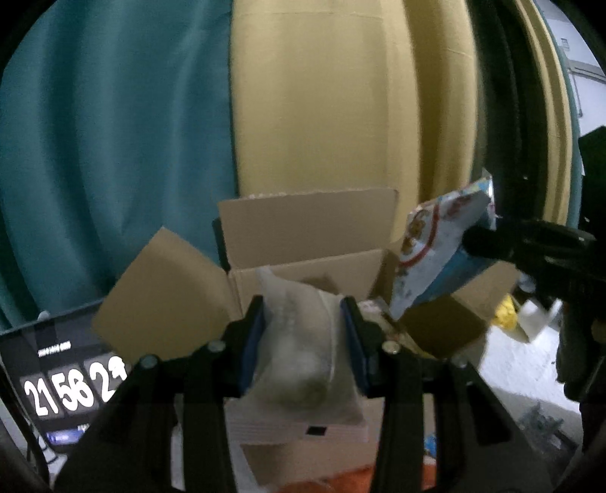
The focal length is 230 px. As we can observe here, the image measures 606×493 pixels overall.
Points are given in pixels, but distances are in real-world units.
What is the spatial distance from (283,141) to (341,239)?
169mm

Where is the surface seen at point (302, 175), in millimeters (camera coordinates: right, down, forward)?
(0, -90, 289)

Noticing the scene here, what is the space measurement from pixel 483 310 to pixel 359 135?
0.27 meters

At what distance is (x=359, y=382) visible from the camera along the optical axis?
0.235 feet

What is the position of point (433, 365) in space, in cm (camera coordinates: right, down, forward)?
(5.0, 4.6, 7.0)

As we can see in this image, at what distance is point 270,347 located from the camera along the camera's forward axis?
9.2cm

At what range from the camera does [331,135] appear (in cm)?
26.8

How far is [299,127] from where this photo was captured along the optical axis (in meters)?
0.26

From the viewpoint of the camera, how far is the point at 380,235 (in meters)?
0.37

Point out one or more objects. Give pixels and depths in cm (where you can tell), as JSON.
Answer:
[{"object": "clear plastic snack bag", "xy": [299, 356]}, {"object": "orange packet", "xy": [348, 482]}, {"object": "open cardboard box", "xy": [303, 234], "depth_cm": 32.9}, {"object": "tablet clock", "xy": [57, 379]}]

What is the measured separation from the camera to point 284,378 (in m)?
0.09

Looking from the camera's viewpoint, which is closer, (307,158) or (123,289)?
(123,289)

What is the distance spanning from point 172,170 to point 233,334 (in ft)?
0.78

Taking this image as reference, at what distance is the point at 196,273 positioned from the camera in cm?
25.4

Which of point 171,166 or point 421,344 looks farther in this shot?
point 421,344

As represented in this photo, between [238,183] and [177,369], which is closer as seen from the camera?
[177,369]

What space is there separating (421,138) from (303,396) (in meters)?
0.41

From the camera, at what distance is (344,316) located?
0.341 feet
